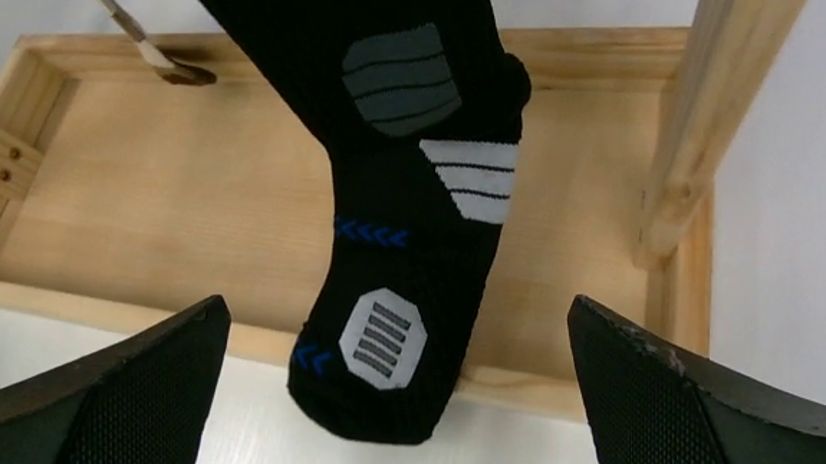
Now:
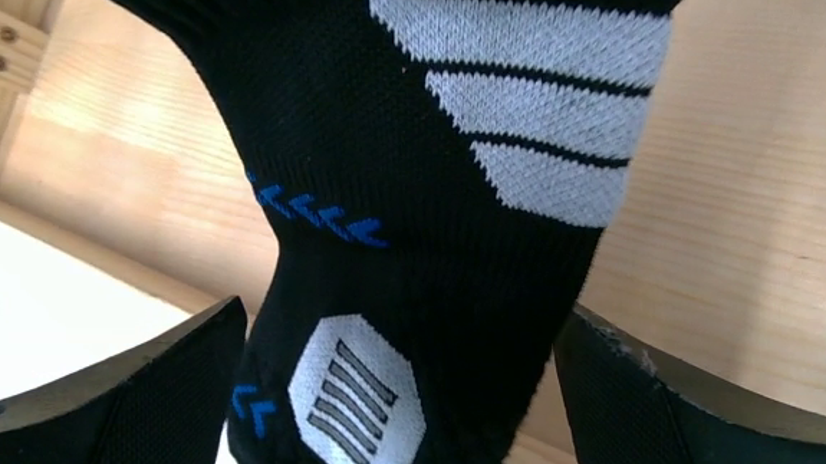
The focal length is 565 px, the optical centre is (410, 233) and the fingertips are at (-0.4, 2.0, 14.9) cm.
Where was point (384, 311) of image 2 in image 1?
[402, 281]
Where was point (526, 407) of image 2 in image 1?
[473, 323]
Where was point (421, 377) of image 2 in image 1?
[423, 310]
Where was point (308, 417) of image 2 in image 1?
[353, 354]
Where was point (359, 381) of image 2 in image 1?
[387, 322]
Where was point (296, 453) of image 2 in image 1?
[345, 378]
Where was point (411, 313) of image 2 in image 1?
[418, 279]
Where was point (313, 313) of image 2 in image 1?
[357, 293]
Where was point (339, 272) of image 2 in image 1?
[377, 264]
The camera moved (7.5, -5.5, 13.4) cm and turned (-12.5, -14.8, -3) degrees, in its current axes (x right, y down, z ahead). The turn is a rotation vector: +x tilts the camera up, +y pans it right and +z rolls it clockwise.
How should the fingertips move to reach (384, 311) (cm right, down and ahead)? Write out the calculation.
Match in image 1: (402, 281)
Lens distortion: small
Corrected for the turn = (402, 281) rotated by (12.5, 14.8, 3) degrees = (552, 160)
Shift in x = 552 - 384 = 168 px
Pixels from centre = 552 - 410 = 142 px
Depth = (focal length * move right - pixels from centre * move ahead) / shift = (565 * 7.5 - 142 * 13.4) / 168 = (4237.5 - 1902.8) / 168 = 2334.7 / 168 = 13.9 cm
Right of the camera = (x - centre x) * depth / focal length = (384 - 410) * 13.9 / 565 = -0.6 cm
Down from the camera = (y - centre y) * depth / focal length = (311 - 233) * 13.9 / 565 = 1.9 cm
Offset = (right, down, depth) - fingertips = (-0.6, 1.9, 13.9) - (-0.4, 2.0, 14.9) = (-0.2, -0.1, -1.0) cm
Between the fingers? yes
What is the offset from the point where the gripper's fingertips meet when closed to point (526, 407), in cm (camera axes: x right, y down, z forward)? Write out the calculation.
Match in image 1: (473, 323)
Lens distortion: small
Corrected for the turn = (473, 323) rotated by (12.5, 14.8, 3) degrees = (626, 207)
Shift in y = 207 - 407 = -200 px
Pixels from centre = 207 - 233 = -26 px
Depth = (focal length * move down - pixels from centre * move ahead) / shift = (565 * (-5.5) - (-26) * 13.4) / (-200) = (-3107.5 - (-348.4)) / (-200) = -2759.1 / (-200) = 13.8 cm
Right of the camera = (x - centre x) * depth / focal length = (526 - 410) * 13.8 / 565 = 2.8 cm
Down from the camera = (y - centre y) * depth / focal length = (407 - 233) * 13.8 / 565 = 4.2 cm
Offset = (right, down, depth) - fingertips = (2.8, 4.2, 13.8) - (-0.4, 2.0, 14.9) = (3.2, 2.2, -1.1) cm
Between the fingers? maybe
